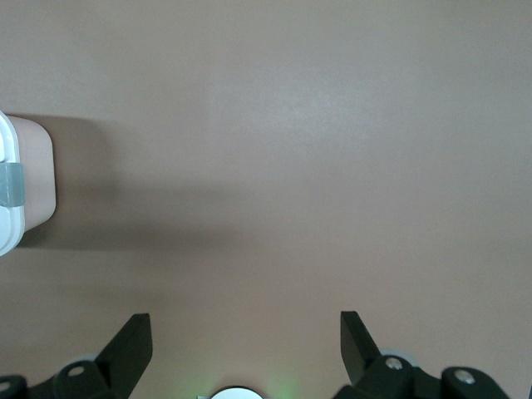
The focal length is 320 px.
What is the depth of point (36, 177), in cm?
50.6
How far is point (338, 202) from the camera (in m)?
0.641
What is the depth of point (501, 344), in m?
0.716
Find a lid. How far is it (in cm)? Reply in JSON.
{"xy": [12, 176], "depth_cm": 45.1}
